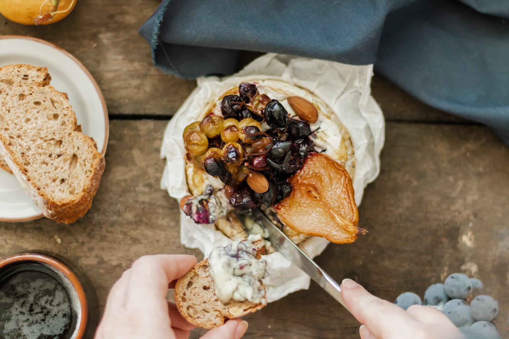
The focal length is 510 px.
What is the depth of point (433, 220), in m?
0.400
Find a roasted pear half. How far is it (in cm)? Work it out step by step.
Position in the image: (321, 202)
Opposite edges: (305, 160), (340, 242)
Apparent span = sqrt((340 - 305)**2 + (242 - 160)**2) = 89 px
Real span ~ 5.6 cm
Distance from the camera = focal length * real span / apparent span = 510 * 5.6 / 89 = 32.1 cm
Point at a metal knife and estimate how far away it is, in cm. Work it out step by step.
Position in the image: (298, 256)
Opposite edges: (252, 212), (347, 307)
Apparent span = sqrt((347 - 252)**2 + (307 - 212)**2) = 134 px
Real span ~ 8.9 cm
Distance from the camera = focal length * real span / apparent span = 510 * 8.9 / 134 = 33.9 cm
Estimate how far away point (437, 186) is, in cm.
40.0
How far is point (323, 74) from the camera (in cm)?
37.2
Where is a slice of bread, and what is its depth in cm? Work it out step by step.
Position in the image: (207, 300)
Opposite edges: (175, 286), (255, 311)
Apparent span = sqrt((255 - 175)**2 + (311 - 286)**2) = 84 px
Real span ~ 5.1 cm
Distance from the camera = focal length * real span / apparent span = 510 * 5.1 / 84 = 31.0 cm
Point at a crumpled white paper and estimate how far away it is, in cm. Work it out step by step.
Position in the image: (325, 88)
Opposite edges: (183, 242), (370, 65)
Apparent span = sqrt((370 - 183)**2 + (242 - 65)**2) = 257 px
Real span ~ 18.8 cm
Distance from the camera = focal length * real span / apparent span = 510 * 18.8 / 257 = 37.3 cm
